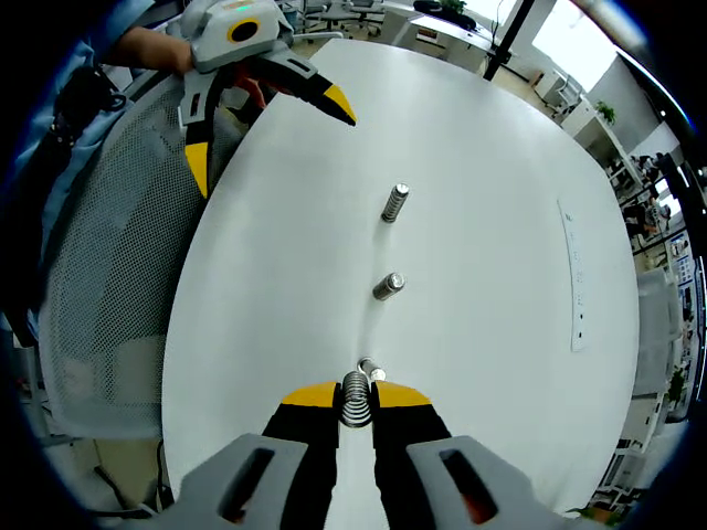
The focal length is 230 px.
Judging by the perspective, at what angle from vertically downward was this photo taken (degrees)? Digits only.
18
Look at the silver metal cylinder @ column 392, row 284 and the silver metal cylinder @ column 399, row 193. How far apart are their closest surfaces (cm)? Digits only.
7
